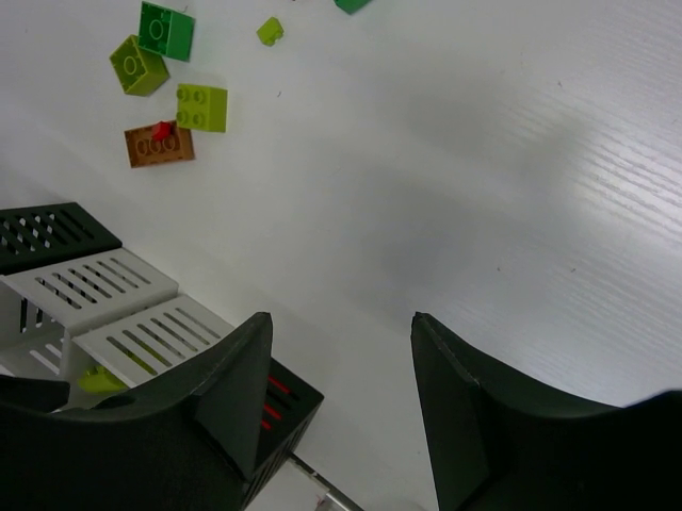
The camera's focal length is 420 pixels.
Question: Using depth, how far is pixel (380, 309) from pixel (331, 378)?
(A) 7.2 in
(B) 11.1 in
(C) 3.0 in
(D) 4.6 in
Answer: (C)

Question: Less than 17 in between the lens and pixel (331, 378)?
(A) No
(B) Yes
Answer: (B)

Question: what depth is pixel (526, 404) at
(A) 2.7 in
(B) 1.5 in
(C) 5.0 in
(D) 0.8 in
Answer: (A)

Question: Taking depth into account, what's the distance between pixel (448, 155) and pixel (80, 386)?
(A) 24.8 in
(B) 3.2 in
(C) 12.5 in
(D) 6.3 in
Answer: (C)

